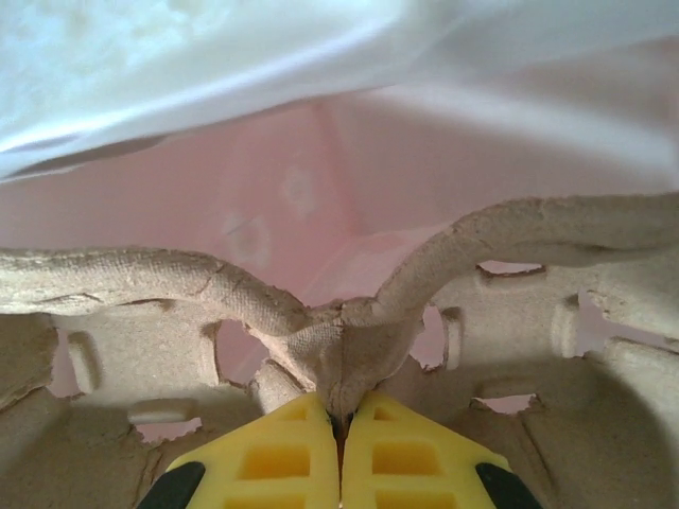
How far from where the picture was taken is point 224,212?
1.248 feet

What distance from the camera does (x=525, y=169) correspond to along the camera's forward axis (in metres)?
0.276

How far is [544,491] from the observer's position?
4.37 inches

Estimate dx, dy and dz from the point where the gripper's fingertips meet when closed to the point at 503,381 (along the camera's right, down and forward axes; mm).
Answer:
(45, -1, 22)

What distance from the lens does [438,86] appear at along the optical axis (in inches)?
11.32

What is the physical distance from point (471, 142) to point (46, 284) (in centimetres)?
26.5

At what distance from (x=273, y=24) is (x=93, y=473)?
0.325 m

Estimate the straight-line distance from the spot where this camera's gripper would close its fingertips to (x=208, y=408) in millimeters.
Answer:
43

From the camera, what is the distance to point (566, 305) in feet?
0.346

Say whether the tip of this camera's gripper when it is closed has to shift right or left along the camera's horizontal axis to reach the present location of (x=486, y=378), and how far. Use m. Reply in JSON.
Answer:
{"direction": "right", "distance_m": 0.040}

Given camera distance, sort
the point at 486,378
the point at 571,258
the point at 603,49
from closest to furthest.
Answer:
the point at 571,258 → the point at 486,378 → the point at 603,49

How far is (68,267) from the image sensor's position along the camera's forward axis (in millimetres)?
88

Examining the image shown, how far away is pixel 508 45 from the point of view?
265 millimetres

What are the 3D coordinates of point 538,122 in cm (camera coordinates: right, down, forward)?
(12.8, -8.8, 26.7)

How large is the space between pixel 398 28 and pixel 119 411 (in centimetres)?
28.7

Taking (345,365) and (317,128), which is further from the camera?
(317,128)

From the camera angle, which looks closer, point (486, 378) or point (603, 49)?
point (486, 378)

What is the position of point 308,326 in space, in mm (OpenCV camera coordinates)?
(-7, 15, 91)

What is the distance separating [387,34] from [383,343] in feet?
0.889

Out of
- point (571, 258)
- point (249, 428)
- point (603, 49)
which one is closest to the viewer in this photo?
point (249, 428)

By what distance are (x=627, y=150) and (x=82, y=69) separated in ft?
1.602

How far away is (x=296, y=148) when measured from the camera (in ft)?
1.122

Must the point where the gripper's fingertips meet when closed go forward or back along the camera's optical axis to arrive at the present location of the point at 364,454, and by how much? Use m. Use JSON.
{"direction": "back", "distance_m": 0.028}

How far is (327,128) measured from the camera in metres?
0.327

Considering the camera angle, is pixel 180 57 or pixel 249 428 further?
pixel 180 57

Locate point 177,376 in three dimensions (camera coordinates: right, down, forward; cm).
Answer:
(-4.4, 3.2, 11.3)
